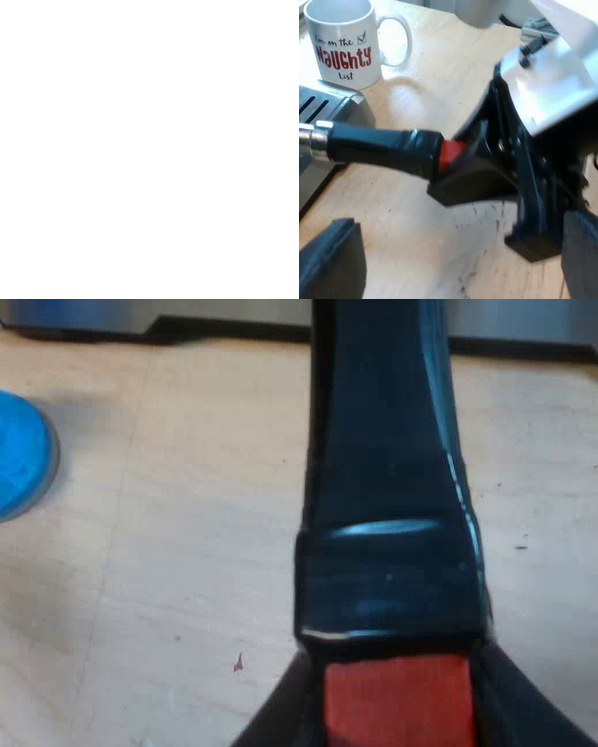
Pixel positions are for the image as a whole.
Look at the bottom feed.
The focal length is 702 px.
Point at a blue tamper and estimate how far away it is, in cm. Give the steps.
Location: (17, 466)
Opposite edges: (30, 402), (30, 509)
Apparent size = 509 - 402 = 107 px
Physical size: about 4.0 cm
Depth = focal length * physical size / apparent size = 702 * 4.0 / 107 = 26.2 cm
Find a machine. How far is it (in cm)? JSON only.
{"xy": [576, 301], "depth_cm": 22.1}
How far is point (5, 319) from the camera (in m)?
0.26
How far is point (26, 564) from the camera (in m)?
0.26
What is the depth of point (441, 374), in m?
0.10
